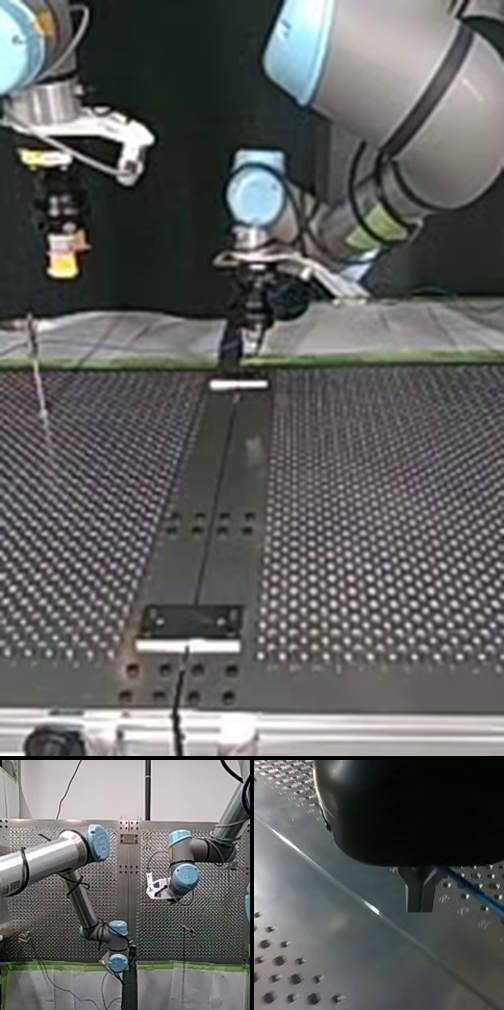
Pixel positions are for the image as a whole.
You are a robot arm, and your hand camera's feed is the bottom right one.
(1) Is point column 332, row 917 nearer the camera than point column 395, row 980, or is it the reverse?
Solution: Point column 395, row 980.
(2) If you measured from the camera, would point column 303, row 884 or point column 423, row 936 be closer?
Solution: Point column 423, row 936.
(3) Hey, which is nearer the camera, point column 270, row 826 or point column 466, row 936?
Solution: Point column 466, row 936.
(4) How far does the camera sit from point column 372, row 880?
Solution: ~286 millimetres.
(5) How far are point column 270, row 826 and point column 466, row 936 from each other?
Solution: ~239 millimetres.
(6) What's the length of the vector from point column 395, row 980 to point column 303, row 884?
Solution: ~123 millimetres.
